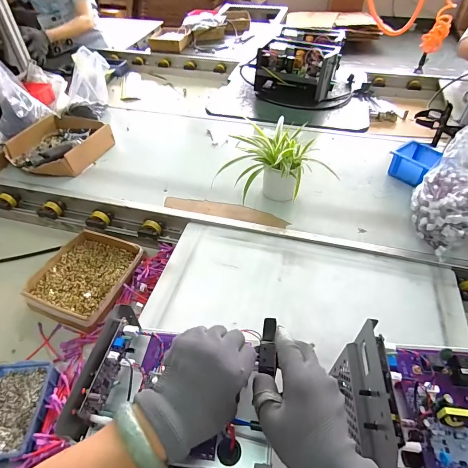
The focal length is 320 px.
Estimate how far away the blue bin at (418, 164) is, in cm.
88.5
